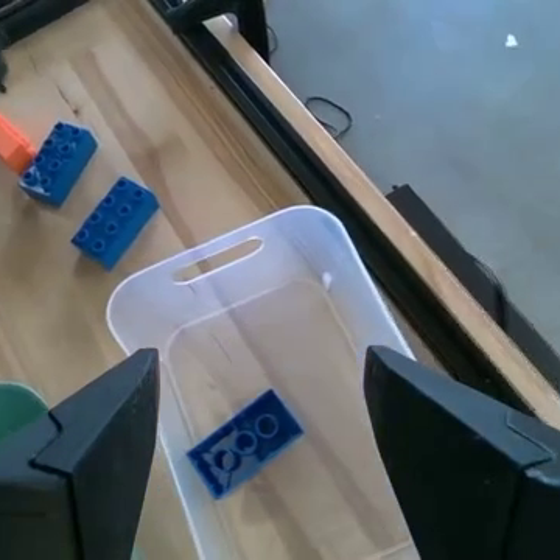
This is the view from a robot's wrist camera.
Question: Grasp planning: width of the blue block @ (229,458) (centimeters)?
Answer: 3.2 cm

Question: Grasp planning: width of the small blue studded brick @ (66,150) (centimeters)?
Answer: 3.8 cm

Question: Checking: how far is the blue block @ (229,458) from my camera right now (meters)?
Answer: 0.294 m

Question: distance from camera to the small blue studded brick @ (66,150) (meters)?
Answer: 0.401 m

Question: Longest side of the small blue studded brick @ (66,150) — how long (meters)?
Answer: 0.067 m

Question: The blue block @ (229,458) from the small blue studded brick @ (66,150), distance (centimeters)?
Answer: 26.7 cm

